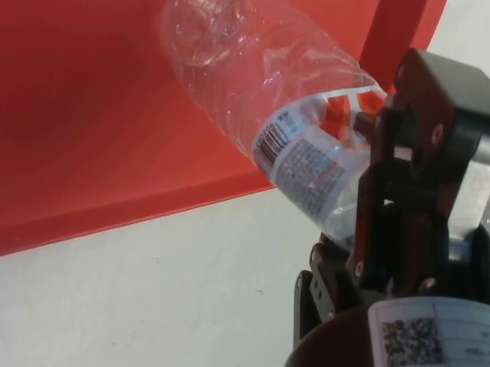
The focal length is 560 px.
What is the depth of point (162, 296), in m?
0.47
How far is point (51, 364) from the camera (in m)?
0.44
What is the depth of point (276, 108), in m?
0.23
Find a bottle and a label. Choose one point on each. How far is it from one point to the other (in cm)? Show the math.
Bottle: at (272, 79), depth: about 23.2 cm
Label: at (308, 150), depth: about 21.3 cm
Difference in the image plane: about 3.5 cm
Depth difference = 23.2 - 21.3 = 1.9 cm
Total distance = sqrt(difference in the image plane^2 + depth difference^2) = sqrt(3.5^2 + 1.9^2) = 4.0 cm
